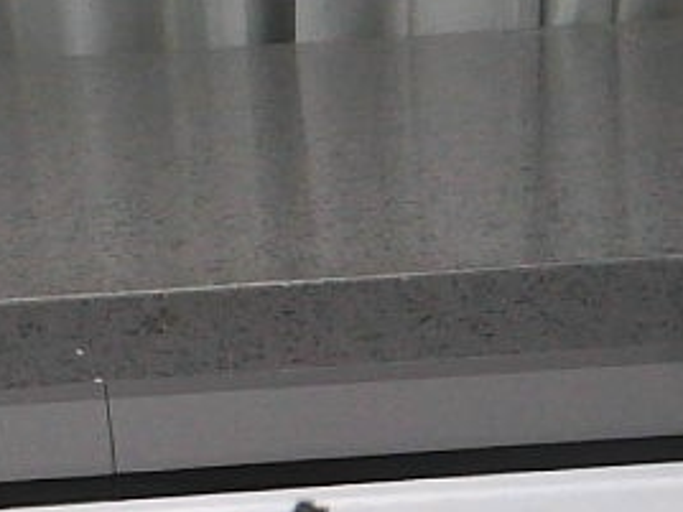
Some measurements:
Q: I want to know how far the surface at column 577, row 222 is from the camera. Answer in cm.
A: The distance from the camera to the surface at column 577, row 222 is 56.3 centimetres.
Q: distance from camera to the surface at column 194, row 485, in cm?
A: Relative to the camera, the surface at column 194, row 485 sits at a depth of 54.3 centimetres.
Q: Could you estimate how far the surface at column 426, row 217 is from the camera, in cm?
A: The surface at column 426, row 217 appears at a camera distance of 58.3 centimetres.
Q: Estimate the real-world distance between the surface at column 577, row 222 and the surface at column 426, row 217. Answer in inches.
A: Measured point to point, the surface at column 577, row 222 and the surface at column 426, row 217 are 2.7 inches apart.
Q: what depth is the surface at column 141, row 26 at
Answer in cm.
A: The camera is separated from the surface at column 141, row 26 by 111.2 centimetres.
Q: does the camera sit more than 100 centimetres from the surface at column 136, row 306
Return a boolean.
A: false
